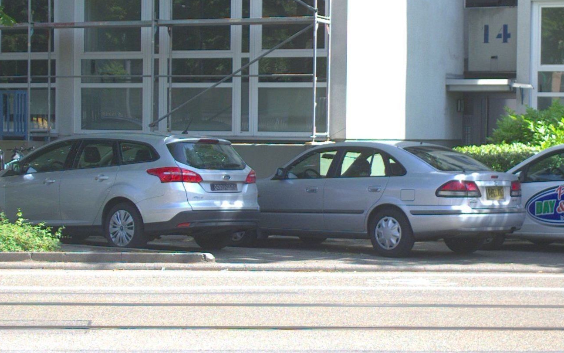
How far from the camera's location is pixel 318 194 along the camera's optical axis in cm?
1912

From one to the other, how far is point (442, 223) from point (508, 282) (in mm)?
2195

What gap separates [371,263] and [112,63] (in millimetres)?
11792

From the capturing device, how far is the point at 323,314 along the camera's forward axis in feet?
41.2

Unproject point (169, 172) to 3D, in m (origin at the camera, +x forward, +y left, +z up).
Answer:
(17.79, 1.34, 0.05)

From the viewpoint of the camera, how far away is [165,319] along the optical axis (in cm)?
1202

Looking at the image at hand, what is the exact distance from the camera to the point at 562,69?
32052mm

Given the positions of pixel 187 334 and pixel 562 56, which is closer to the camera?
pixel 187 334

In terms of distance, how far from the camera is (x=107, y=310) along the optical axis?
41.2 feet

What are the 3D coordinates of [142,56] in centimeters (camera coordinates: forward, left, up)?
(2796, 262, 223)

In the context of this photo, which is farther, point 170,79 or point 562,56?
point 562,56

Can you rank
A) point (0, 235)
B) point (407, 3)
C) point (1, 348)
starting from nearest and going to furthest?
point (1, 348)
point (0, 235)
point (407, 3)

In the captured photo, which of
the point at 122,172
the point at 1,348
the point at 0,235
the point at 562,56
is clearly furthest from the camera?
the point at 562,56

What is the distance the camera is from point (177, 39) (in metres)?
27.7

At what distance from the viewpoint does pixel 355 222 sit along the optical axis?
18692mm

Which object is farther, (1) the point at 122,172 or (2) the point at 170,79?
(2) the point at 170,79

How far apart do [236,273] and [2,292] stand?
326 cm

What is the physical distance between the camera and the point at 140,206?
18.2 m

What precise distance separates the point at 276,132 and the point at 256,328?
51.6ft

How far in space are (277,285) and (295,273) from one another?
150cm

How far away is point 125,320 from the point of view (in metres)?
11.9

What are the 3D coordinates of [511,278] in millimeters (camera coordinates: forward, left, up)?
(16721, -2559, -1132)

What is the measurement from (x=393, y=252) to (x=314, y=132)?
28.8 feet
